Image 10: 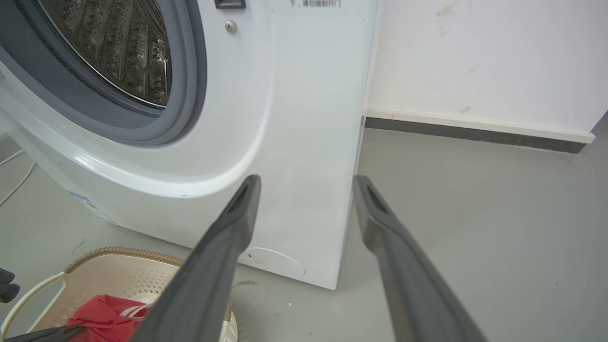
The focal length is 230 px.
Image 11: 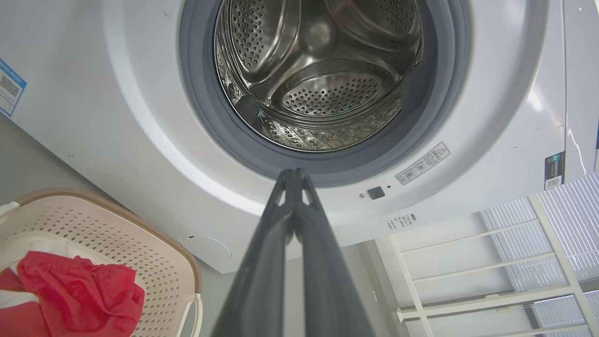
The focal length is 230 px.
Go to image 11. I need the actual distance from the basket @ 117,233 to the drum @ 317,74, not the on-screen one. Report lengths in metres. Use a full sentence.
The vector from the basket @ 117,233 to the drum @ 317,74 has a length of 0.585 meters.
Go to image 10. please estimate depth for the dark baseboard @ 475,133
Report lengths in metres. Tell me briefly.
The dark baseboard @ 475,133 is at a depth of 0.738 meters.
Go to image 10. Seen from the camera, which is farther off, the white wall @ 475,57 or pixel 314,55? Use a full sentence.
For the white wall @ 475,57 versus pixel 314,55, the deeper object is the white wall @ 475,57.
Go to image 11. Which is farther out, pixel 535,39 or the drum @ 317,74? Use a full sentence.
Out of pixel 535,39 and the drum @ 317,74, the one further from the camera is the drum @ 317,74.
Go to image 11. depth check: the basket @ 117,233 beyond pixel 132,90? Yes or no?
Yes.
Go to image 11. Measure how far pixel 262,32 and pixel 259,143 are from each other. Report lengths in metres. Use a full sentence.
The segment joining pixel 262,32 and pixel 259,143 has a length of 0.380 meters.
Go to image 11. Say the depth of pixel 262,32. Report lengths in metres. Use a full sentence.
The distance between the camera and pixel 262,32 comes out to 0.611 meters.
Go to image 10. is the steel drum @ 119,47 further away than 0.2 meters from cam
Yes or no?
Yes.
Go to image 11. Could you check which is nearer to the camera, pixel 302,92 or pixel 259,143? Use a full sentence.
Of pixel 302,92 and pixel 259,143, the lower depth value goes to pixel 259,143.
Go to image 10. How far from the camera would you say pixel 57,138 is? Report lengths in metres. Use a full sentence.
The distance between the camera and pixel 57,138 comes out to 0.360 meters.
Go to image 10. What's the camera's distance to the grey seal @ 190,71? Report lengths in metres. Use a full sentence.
The range from the camera to the grey seal @ 190,71 is 0.205 meters.
